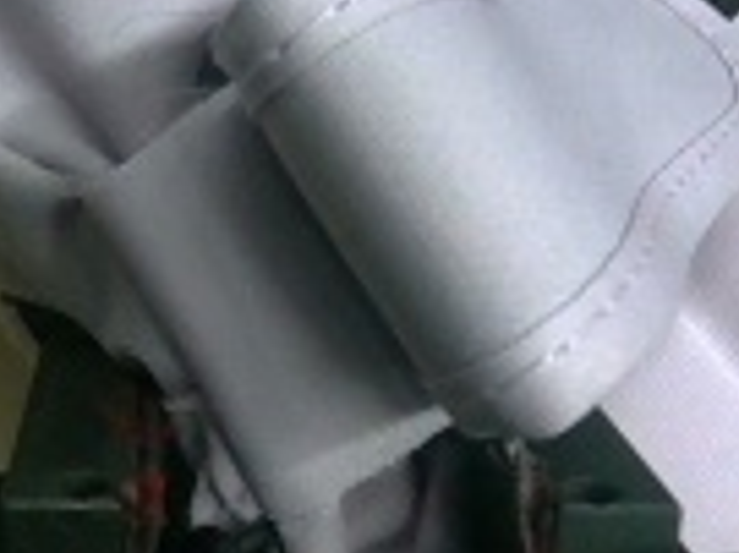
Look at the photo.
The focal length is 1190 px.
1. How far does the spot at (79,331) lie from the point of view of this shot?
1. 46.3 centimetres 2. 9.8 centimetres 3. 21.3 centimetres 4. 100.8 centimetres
2.
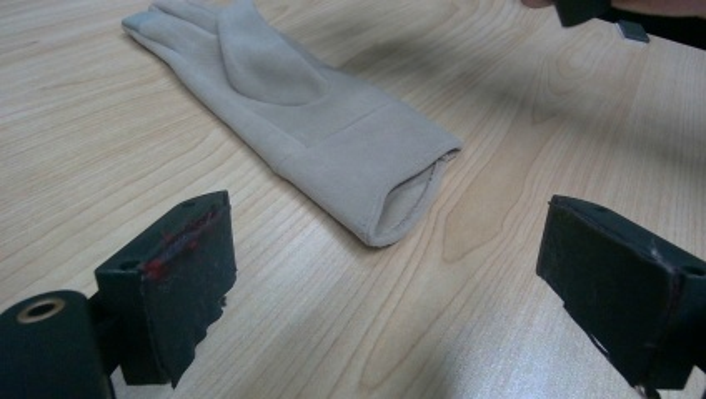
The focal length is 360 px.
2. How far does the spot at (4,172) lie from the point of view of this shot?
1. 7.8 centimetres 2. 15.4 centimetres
2.
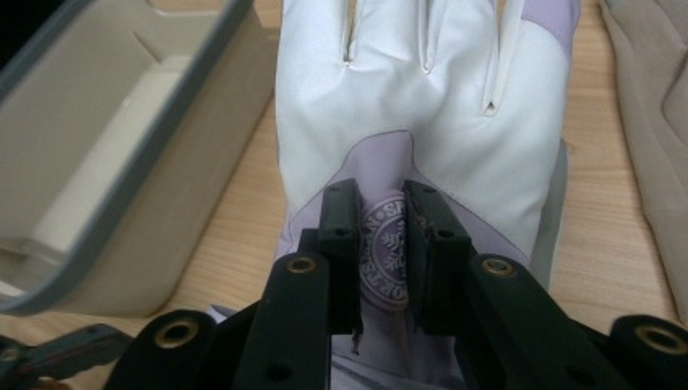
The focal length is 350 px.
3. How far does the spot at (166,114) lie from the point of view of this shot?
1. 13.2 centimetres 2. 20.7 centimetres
2.
